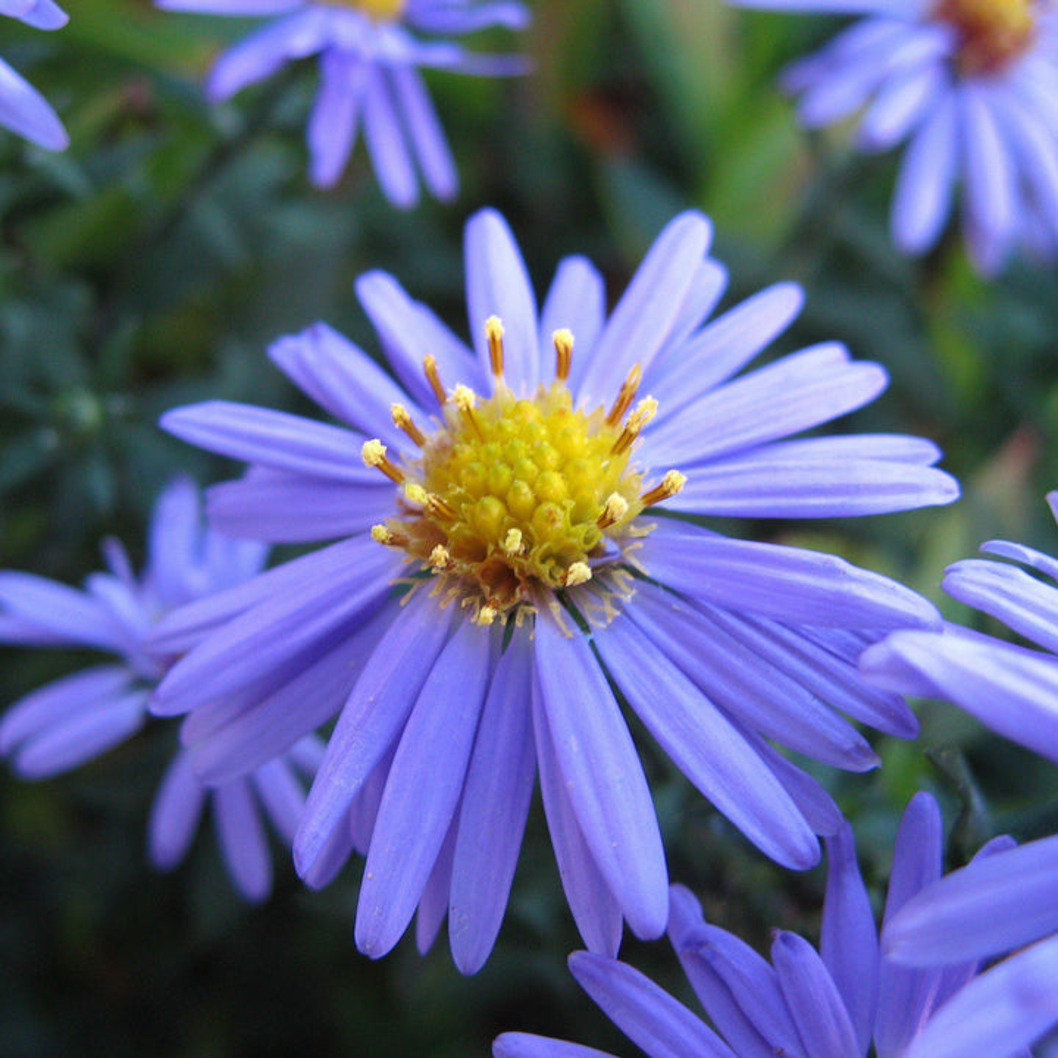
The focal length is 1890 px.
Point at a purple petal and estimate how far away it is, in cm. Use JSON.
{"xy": [492, 808], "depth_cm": 5.5}
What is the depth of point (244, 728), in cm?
5.8
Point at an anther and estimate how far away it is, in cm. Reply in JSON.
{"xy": [494, 344], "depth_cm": 6.3}
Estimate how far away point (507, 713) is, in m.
0.056
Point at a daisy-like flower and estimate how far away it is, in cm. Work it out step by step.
Location: (547, 587)
Edges: (200, 769), (882, 387)
Span in pixels = √((882 - 200)² + (769 - 387)²) = 782 px
Real span ≈ 2.4 cm
Distance from the camera = focal length × real span / span in pixels = 1890 × 2.4 / 782 = 5.8 cm
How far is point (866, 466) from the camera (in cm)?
5.7
